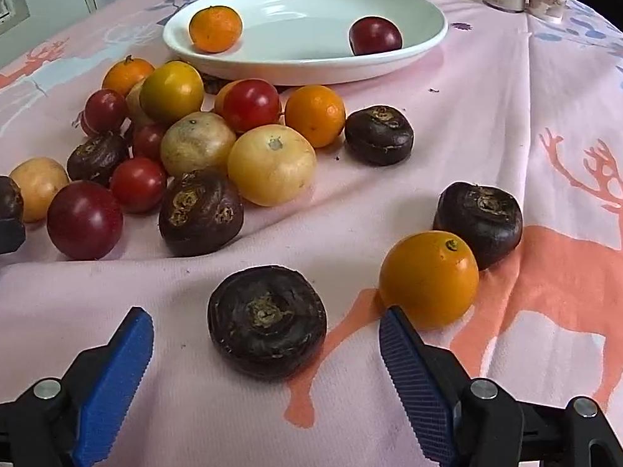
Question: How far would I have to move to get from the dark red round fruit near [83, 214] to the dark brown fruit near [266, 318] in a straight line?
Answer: 100mm

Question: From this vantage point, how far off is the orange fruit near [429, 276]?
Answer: 120mm

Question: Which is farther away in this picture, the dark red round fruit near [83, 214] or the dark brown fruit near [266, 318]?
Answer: The dark red round fruit

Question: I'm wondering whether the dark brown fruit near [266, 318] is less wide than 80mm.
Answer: Yes

